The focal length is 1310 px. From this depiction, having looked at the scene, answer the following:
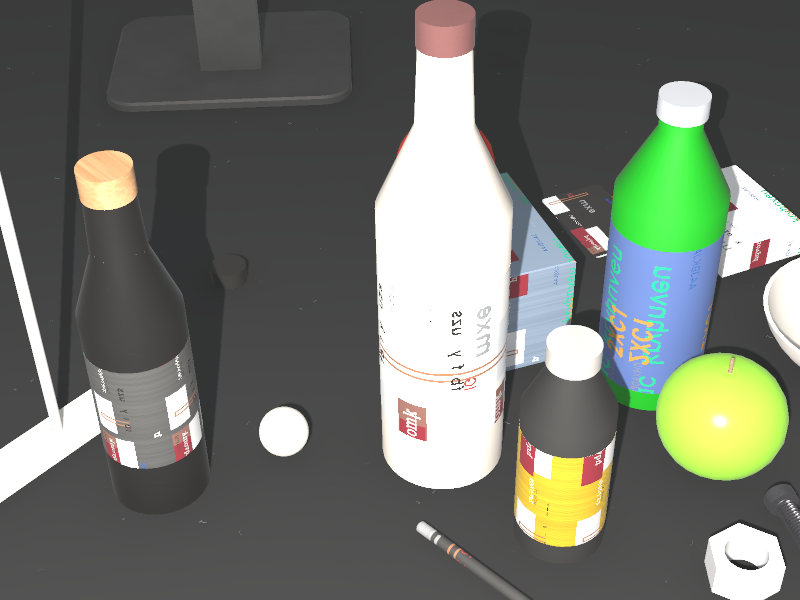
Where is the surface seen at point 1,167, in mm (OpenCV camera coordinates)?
(-334, -111, 1097)

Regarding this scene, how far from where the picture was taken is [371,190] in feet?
3.48

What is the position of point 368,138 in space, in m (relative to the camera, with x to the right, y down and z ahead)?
(-0.027, -0.138, 1.124)

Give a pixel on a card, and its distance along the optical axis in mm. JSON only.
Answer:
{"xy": [585, 216], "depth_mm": 1028}

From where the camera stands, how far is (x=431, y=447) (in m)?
0.79

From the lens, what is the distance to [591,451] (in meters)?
0.70

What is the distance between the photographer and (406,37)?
1.27 meters

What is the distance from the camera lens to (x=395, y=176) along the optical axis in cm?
69.8

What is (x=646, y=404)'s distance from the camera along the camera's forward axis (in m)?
0.85

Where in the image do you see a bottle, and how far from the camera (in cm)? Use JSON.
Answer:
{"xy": [137, 348], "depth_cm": 71.2}

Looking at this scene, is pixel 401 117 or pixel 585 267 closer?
pixel 585 267

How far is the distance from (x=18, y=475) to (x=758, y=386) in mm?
450

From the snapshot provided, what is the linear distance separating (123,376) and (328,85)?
518 millimetres

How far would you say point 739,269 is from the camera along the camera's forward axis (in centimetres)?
96.8

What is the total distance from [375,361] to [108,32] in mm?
558

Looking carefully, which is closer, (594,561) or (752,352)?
(594,561)

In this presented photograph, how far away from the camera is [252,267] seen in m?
0.98

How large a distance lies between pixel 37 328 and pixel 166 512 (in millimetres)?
135

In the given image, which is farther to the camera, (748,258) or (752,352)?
(748,258)
